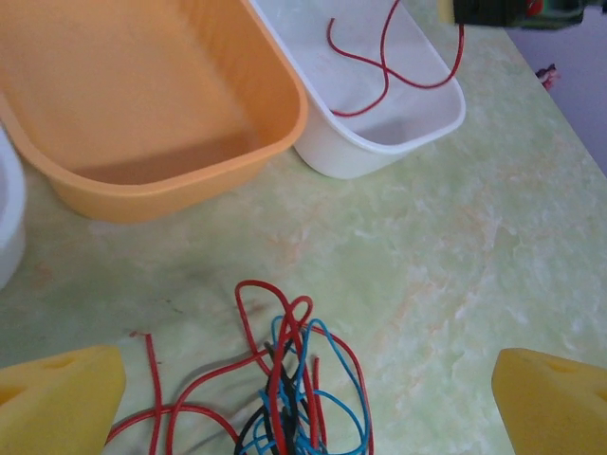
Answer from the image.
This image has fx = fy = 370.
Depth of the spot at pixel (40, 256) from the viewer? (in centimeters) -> 20.3 cm.
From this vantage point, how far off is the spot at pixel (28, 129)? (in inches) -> 8.7 in.
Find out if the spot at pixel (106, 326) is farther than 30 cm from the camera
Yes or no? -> No.
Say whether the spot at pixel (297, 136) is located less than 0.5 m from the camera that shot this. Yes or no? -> Yes.
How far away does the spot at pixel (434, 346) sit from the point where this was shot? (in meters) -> 0.288 m.
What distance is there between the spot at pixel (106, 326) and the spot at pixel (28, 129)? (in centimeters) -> 12.9 cm.
